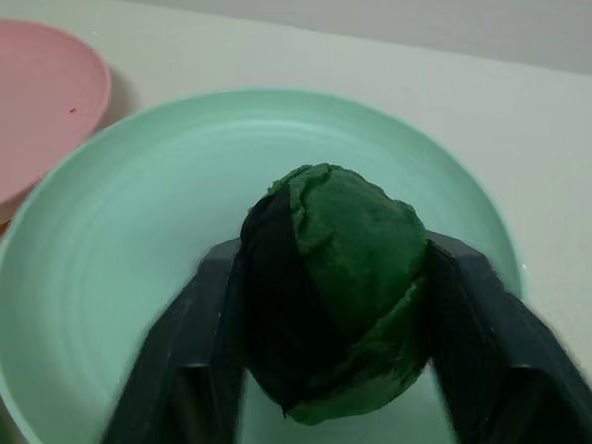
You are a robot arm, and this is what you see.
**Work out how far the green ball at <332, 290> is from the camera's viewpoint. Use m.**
0.072m.

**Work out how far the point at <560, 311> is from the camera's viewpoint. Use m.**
0.166m.

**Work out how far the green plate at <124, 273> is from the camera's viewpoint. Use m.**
0.168m.

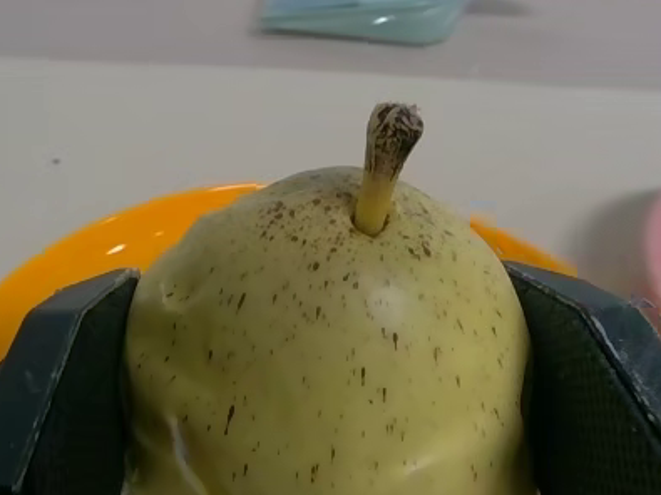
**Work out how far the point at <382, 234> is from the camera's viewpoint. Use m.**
0.080m.

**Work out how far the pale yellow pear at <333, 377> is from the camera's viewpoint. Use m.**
0.071m.

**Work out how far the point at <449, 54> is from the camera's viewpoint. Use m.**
0.414m.

